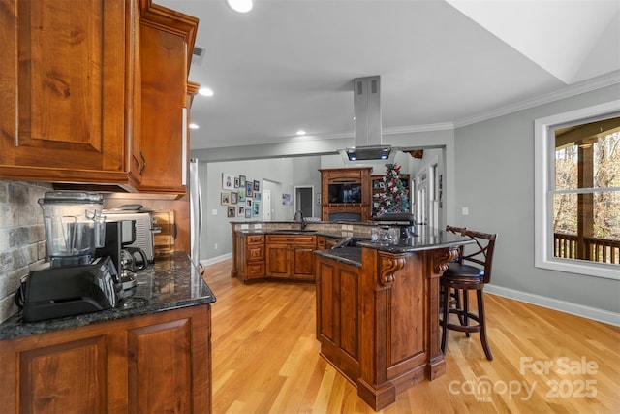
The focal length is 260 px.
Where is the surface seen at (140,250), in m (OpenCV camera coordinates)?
(-0.94, 0.24, 1.47)

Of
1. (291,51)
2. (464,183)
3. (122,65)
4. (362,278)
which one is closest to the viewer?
(122,65)

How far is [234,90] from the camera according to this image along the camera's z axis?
288cm

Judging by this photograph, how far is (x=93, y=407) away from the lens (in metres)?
0.87

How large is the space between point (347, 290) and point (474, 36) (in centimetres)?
207

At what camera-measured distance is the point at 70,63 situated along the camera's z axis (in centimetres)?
82

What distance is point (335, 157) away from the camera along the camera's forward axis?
7.94m

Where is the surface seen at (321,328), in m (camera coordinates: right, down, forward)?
(0.09, 0.96, 2.09)

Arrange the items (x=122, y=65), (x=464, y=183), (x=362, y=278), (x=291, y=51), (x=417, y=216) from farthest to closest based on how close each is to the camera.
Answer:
(x=417, y=216) > (x=464, y=183) > (x=291, y=51) > (x=362, y=278) > (x=122, y=65)

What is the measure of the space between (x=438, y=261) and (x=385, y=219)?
46 cm

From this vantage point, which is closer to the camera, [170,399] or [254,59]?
[170,399]

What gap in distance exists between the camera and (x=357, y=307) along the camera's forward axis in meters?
1.69

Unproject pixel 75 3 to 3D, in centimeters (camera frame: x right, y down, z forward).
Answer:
(-74, -64, 83)

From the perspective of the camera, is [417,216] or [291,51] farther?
[417,216]

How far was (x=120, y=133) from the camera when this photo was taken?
88 centimetres

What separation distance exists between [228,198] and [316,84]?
4.14 metres

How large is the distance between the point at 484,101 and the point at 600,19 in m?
1.04

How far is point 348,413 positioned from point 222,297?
2.44 meters

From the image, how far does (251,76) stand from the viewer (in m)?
2.55

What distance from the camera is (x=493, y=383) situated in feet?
5.82

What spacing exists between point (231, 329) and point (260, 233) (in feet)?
5.96

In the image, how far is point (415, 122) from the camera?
3912 mm

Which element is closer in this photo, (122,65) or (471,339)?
(122,65)
